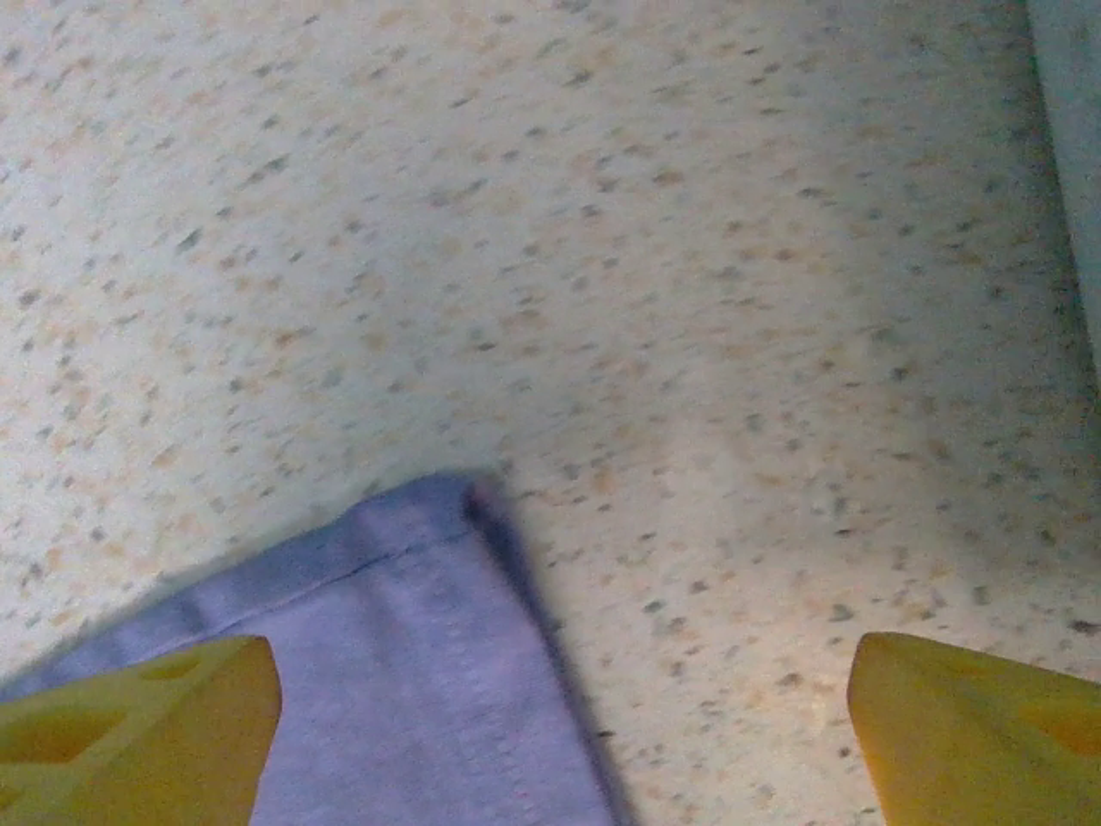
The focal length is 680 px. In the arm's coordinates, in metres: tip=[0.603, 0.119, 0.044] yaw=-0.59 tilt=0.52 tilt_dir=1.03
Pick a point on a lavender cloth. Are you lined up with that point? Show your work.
Lavender cloth: at (434, 713)
Where the gripper would land: (566, 626)
Offset right in the picture ≈ -0.023 m
Offset up in the picture ≈ -0.016 m
Picture right, in the arm's axes = (cos(yaw), sin(yaw)) = (cos(-0.59), sin(-0.59)) = (0.831, -0.556)
Picture up, in the arm's axes = (-sin(yaw), cos(yaw)) = (0.556, 0.831)
Move = offset right × picture right + offset up × picture up = -0.023 × (0.831, -0.556) + (-0.016) × (0.556, 0.831) = (-0.028, -0.001) m
Target = tip + move = (0.603, 0.119) + (-0.028, -0.001) = (0.575, 0.118) m
Distance to move = √((-0.028)² + (-0.001)²) = 0.028 m
Lined up (within 0.02 m)? 0.028 ≥ 0.02, so no
